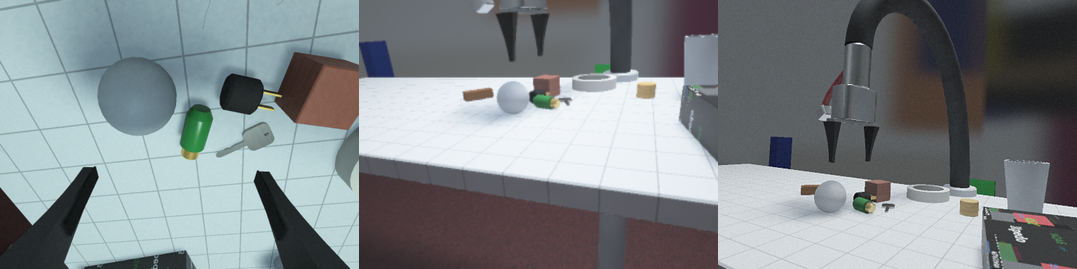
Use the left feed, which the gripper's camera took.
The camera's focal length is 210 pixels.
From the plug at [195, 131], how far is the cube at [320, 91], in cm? roughly 9.2 centimeters
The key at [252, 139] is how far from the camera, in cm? Depth: 20.2 centimeters.
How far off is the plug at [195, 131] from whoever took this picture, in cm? 17.4 centimeters, roughly.
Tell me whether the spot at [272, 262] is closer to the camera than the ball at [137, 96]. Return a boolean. False
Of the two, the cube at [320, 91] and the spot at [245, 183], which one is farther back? The farther one is the spot at [245, 183].
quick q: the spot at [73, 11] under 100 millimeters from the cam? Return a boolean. False
